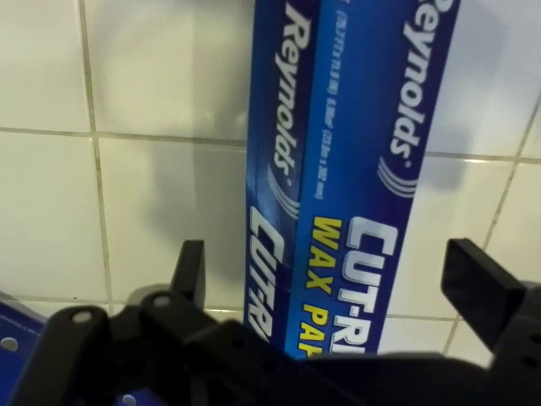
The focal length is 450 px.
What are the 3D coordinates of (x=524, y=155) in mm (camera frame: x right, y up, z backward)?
(131, 25, -239)

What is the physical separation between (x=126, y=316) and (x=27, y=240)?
0.172 meters

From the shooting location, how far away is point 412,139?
0.172 metres

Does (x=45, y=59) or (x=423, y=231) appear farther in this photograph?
(x=423, y=231)

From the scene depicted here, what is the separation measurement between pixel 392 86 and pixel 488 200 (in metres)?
0.125

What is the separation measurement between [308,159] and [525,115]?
0.131m

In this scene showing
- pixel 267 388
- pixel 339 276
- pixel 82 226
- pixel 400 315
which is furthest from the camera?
pixel 400 315

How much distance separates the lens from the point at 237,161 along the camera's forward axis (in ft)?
0.772

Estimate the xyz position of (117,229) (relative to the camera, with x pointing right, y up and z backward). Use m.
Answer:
(-0.088, -0.015, -0.251)

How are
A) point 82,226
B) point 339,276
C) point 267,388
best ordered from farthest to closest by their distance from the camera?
1. point 82,226
2. point 339,276
3. point 267,388

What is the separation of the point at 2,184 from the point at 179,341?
19.3 centimetres

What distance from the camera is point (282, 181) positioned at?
0.179m

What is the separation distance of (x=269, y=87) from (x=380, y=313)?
0.113 m

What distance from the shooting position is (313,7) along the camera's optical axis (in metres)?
0.145

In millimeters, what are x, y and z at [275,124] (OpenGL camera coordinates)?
(2, 31, -176)

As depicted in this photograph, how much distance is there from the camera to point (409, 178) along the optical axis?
0.179m

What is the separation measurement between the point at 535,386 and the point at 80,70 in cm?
21.2

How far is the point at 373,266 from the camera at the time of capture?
0.193 m

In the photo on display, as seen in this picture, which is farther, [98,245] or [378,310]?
[98,245]

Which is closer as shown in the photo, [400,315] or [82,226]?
[82,226]

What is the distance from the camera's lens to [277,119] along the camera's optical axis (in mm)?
174

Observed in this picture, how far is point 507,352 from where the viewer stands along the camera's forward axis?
91 millimetres

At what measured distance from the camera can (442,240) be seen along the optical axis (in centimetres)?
26.3
